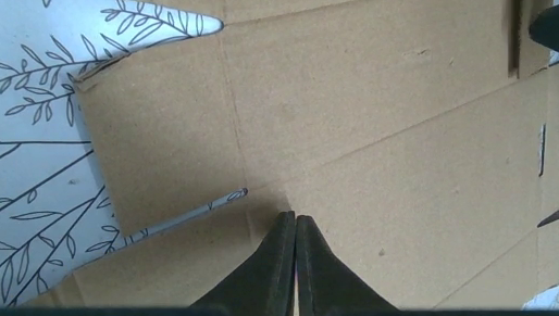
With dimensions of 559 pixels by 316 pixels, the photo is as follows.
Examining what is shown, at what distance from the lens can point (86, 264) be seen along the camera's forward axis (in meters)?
0.121

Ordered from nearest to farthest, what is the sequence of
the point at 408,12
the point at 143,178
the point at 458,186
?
the point at 143,178 → the point at 408,12 → the point at 458,186

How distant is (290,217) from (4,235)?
7.3 centimetres

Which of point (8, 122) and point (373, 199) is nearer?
point (8, 122)

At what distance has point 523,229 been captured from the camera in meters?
0.250

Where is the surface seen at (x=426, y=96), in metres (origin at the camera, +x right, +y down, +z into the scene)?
(0.058, -0.024, 0.180)

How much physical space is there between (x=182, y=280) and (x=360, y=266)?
74 mm

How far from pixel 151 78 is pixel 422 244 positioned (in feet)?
0.450

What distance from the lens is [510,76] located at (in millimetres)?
210

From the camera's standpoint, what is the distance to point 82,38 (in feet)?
0.358

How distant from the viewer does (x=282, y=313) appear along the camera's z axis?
0.241ft

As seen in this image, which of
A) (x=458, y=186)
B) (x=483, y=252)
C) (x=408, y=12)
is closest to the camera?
(x=408, y=12)

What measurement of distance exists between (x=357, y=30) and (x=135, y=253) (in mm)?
97

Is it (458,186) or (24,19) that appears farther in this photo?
(458,186)

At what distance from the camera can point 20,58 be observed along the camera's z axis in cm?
10.3

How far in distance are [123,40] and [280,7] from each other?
0.046 meters

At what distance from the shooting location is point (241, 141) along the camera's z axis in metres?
0.139

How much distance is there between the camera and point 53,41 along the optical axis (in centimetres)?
10.6

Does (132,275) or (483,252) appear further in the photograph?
(483,252)

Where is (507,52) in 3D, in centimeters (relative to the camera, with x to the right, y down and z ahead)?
(10.3, -4.8, 20.5)

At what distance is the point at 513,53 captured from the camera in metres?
0.208

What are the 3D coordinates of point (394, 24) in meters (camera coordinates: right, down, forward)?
(0.040, -0.047, 0.163)

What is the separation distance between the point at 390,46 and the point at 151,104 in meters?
0.088
